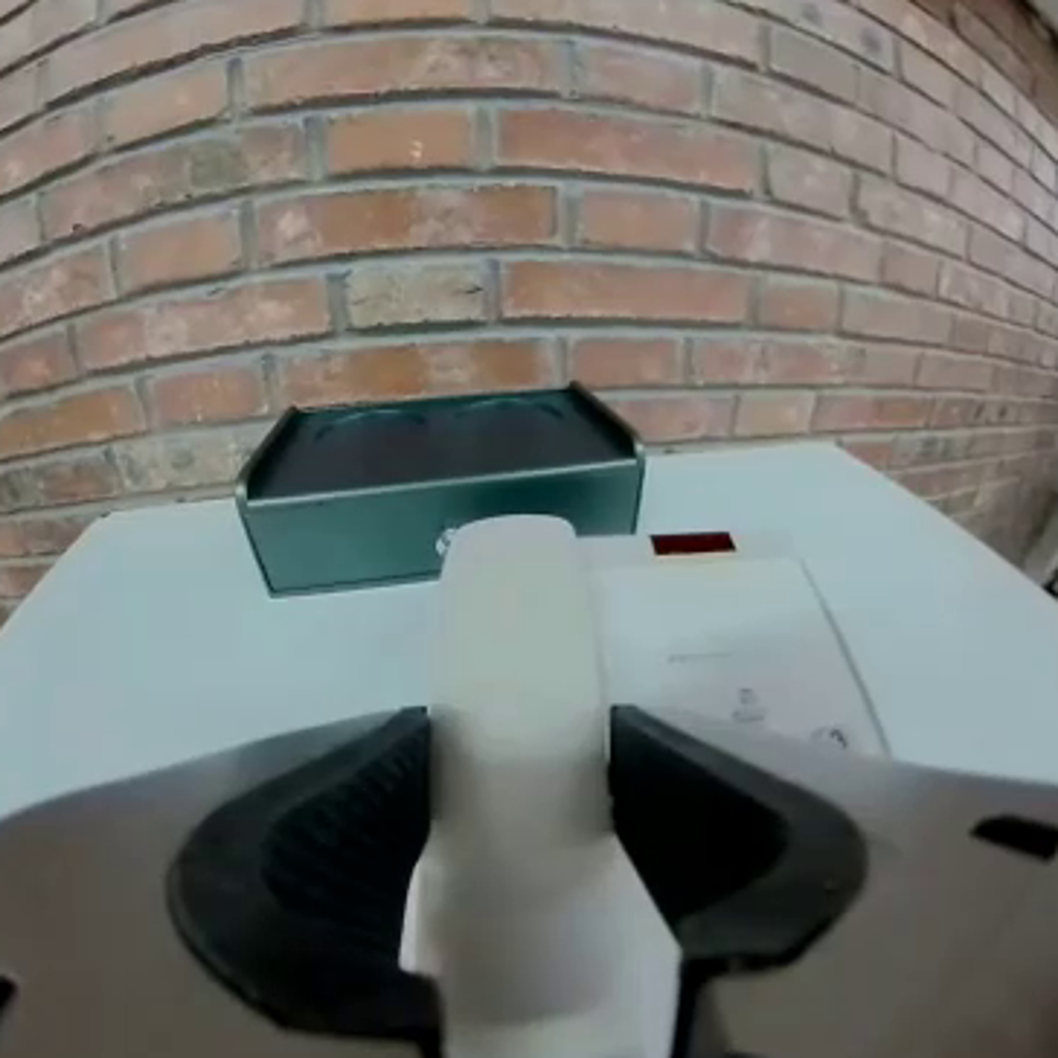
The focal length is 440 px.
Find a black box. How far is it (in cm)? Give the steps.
Pixel: (440, 486)
Edges: (240, 507), (644, 465)
Size in the image = √((644 − 240)² + (507 − 465)²) = 406 px
Real size ≈ 24.3 cm
Depth = focal length × real size ÷ size in the image = 440 × 24.3 ÷ 406 = 26.3 cm
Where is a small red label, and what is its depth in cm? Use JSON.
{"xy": [693, 544], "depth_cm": 18.4}
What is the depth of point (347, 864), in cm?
6.9
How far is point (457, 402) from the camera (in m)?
0.36
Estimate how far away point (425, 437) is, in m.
0.30
